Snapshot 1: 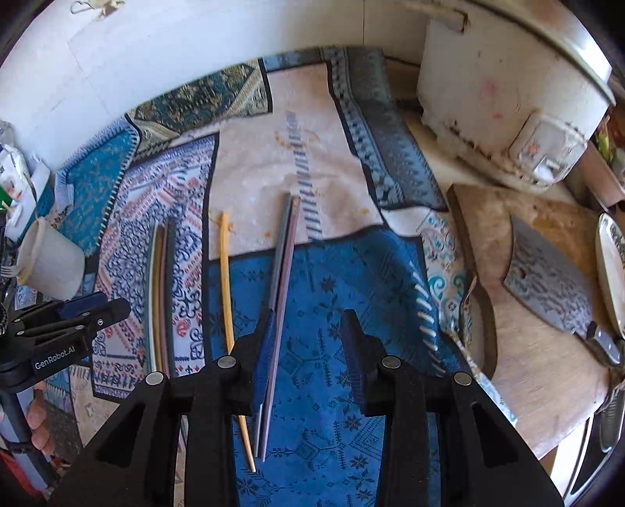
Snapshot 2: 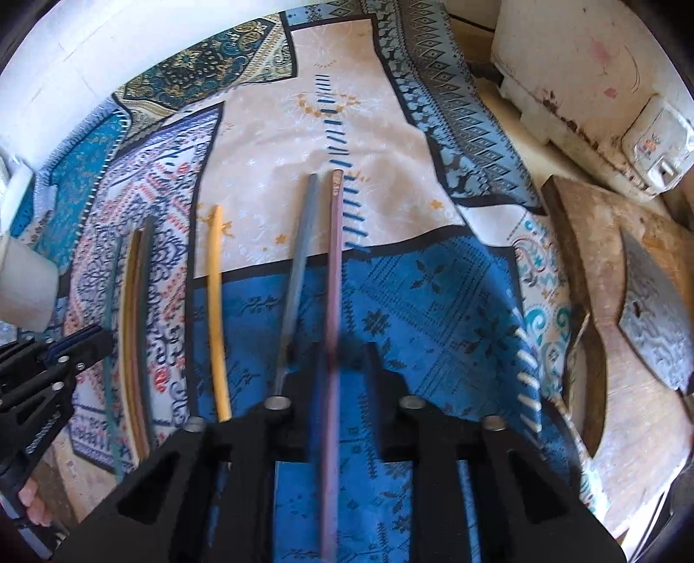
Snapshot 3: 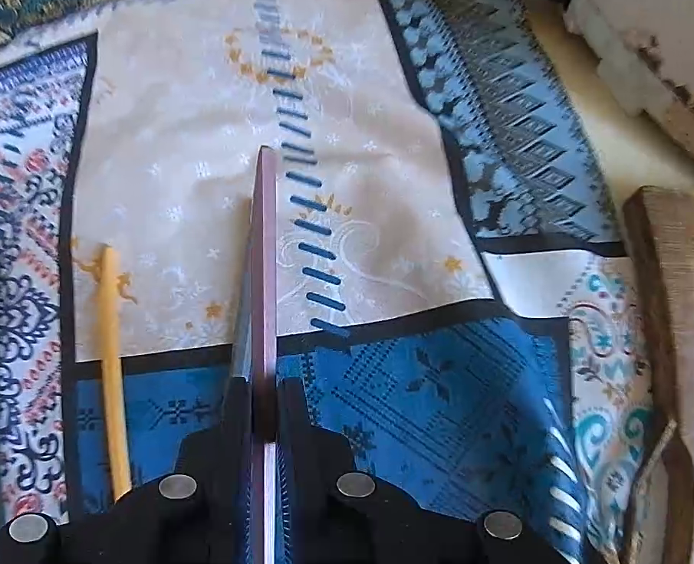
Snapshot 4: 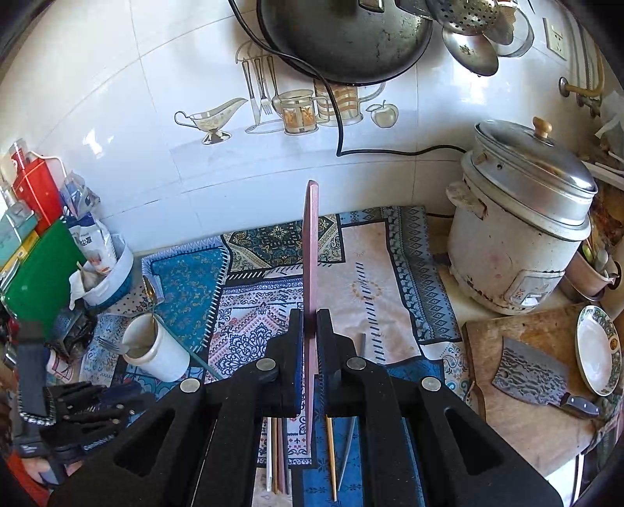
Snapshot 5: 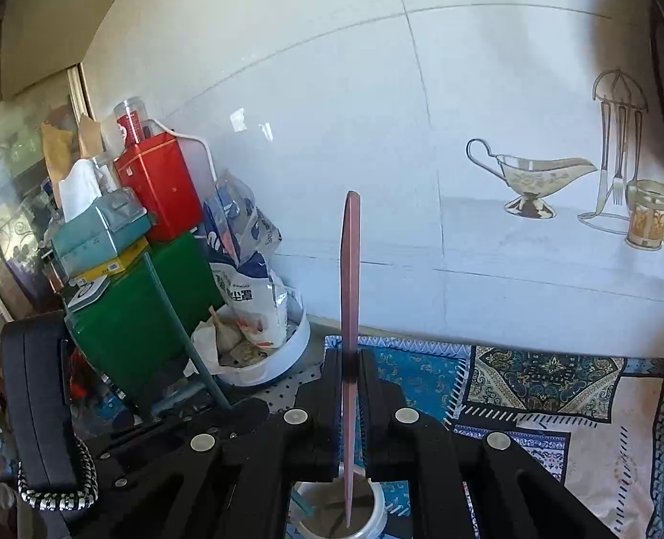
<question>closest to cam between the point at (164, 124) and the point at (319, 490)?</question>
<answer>point at (319, 490)</answer>
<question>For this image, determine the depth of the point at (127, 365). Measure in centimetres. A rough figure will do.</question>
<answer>39</answer>
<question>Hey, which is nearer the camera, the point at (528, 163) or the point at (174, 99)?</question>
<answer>point at (528, 163)</answer>
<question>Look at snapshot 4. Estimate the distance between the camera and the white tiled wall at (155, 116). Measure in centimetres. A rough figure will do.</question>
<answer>31</answer>
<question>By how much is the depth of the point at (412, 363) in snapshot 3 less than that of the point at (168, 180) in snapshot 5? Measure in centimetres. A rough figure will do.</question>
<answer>27</answer>
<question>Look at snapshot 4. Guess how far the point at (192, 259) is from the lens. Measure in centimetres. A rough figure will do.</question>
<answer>52</answer>
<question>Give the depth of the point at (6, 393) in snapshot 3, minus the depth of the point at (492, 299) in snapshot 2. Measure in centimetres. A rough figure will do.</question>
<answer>4</answer>
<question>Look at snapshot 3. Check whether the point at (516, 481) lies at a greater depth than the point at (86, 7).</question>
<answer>no</answer>
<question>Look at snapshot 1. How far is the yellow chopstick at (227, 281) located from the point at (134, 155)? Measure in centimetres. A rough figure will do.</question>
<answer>30</answer>
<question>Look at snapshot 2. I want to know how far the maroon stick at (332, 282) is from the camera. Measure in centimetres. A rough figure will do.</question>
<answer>13</answer>
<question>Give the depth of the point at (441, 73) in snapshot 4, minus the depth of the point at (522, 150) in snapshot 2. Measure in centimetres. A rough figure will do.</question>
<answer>9</answer>
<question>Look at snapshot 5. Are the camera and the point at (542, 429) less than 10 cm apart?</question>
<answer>no</answer>
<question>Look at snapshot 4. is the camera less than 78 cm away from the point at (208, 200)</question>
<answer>yes</answer>
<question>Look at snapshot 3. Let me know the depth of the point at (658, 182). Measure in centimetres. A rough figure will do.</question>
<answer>20</answer>
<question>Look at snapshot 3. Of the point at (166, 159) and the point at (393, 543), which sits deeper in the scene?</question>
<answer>point at (166, 159)</answer>
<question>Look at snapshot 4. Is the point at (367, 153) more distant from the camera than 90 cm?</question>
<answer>no</answer>
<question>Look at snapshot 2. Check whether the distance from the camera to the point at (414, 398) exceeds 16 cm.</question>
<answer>no</answer>
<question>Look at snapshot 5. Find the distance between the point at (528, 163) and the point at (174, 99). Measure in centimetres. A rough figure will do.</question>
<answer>51</answer>
